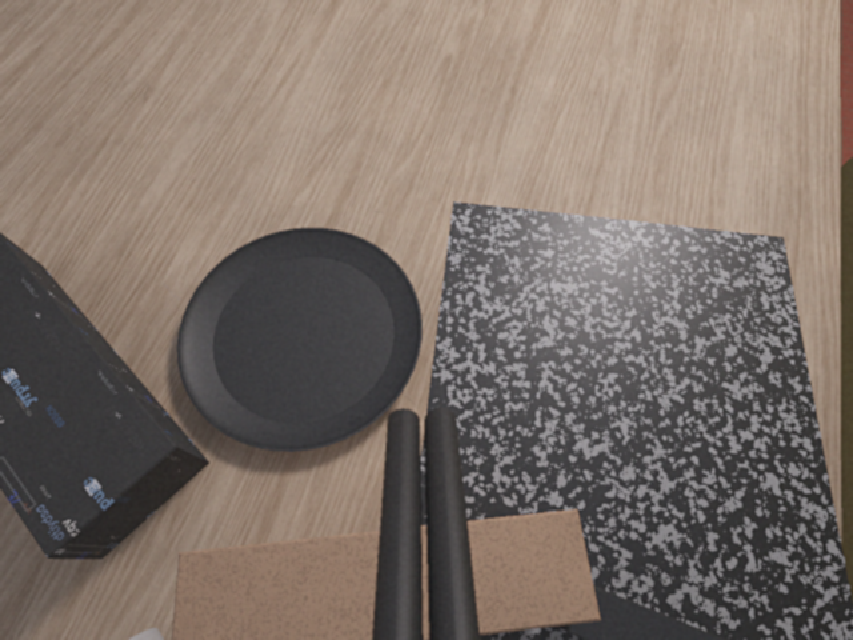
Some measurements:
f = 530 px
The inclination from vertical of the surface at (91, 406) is 90°.
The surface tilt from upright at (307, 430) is 68°.
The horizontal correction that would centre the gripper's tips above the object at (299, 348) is 4.6 in.
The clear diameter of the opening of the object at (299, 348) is 5.3 in.
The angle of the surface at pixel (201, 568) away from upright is 90°.
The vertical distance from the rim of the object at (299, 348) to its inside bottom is 0.3 in.
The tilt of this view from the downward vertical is 25°.
